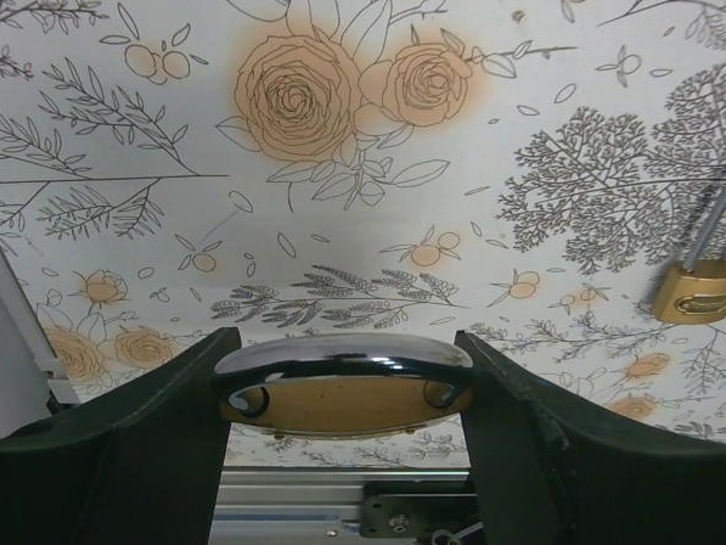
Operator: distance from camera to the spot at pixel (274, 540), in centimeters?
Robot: Maybe 36.4 centimeters.
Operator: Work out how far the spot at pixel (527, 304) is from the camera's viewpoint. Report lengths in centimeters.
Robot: I'd estimate 21.3 centimeters.
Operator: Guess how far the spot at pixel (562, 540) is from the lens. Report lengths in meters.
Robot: Approximately 0.068 meters.
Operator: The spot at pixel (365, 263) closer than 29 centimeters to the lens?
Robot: yes
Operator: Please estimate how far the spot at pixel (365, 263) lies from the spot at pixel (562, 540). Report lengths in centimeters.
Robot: Roughly 13.7 centimeters.
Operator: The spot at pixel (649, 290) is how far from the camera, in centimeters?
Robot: It's about 21.0 centimeters away.
